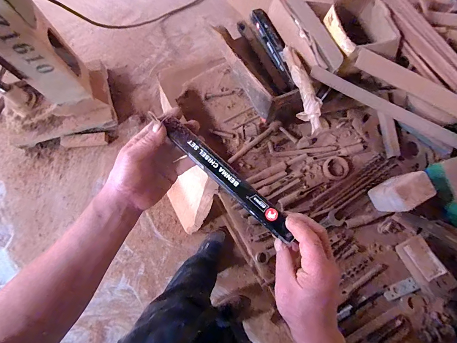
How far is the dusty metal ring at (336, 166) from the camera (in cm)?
61.5
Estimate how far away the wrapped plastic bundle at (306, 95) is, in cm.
54.8
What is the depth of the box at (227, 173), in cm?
34.3
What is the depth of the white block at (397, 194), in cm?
55.7
